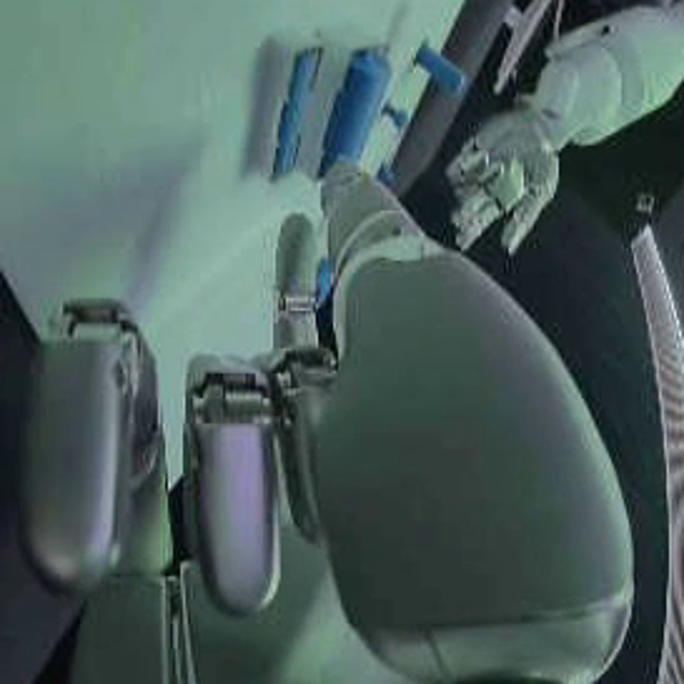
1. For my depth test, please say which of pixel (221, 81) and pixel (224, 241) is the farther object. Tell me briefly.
Between pixel (224, 241) and pixel (221, 81), the one that lies farther from the camera is pixel (224, 241).
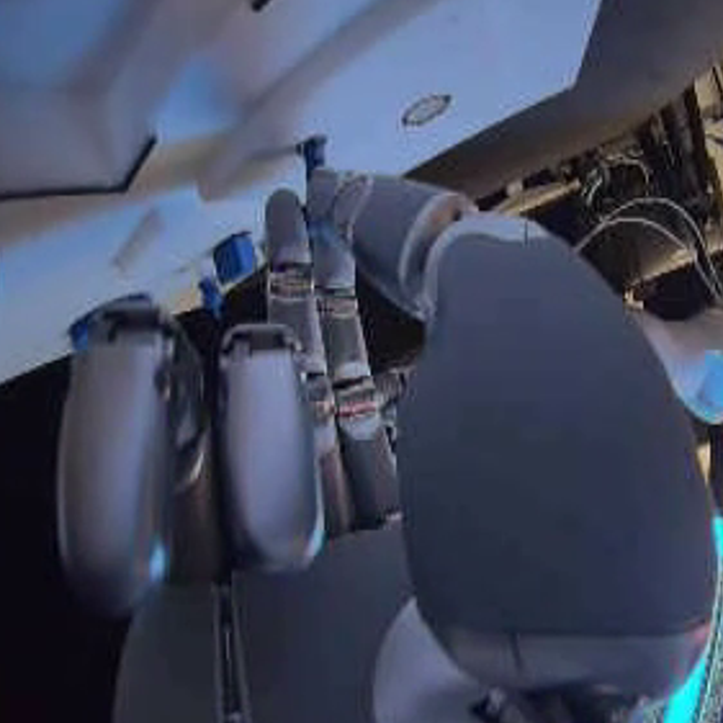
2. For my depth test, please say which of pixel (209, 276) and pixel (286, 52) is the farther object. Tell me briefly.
Between pixel (286, 52) and pixel (209, 276), the one that lies farther from the camera is pixel (209, 276).
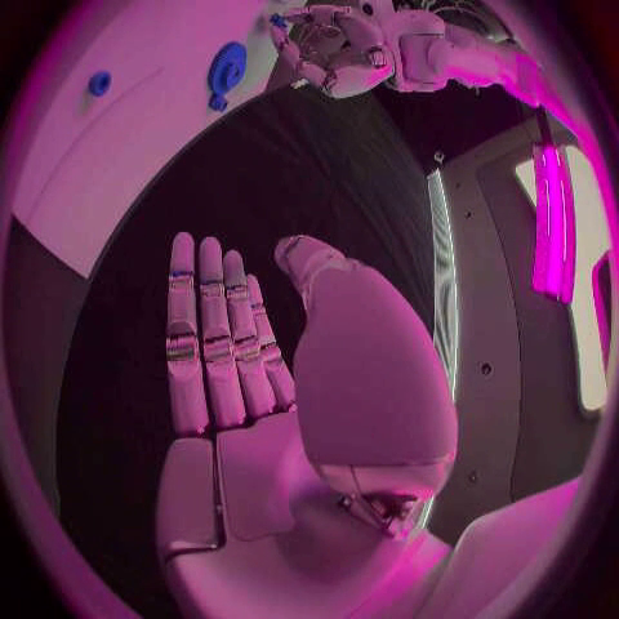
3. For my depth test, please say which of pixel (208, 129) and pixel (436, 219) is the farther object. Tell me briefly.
Between pixel (436, 219) and pixel (208, 129), the one that lies farther from the camera is pixel (436, 219).
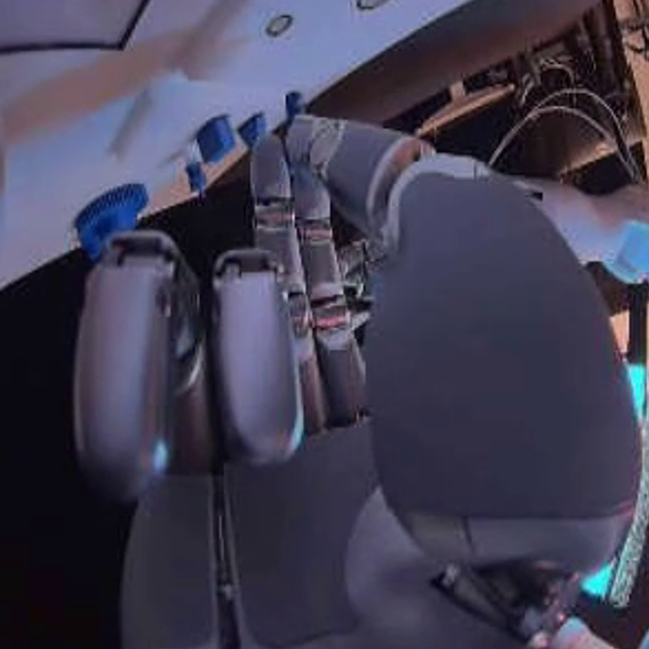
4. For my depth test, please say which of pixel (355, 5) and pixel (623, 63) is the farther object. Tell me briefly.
Between pixel (623, 63) and pixel (355, 5), the one that lies farther from the camera is pixel (623, 63).
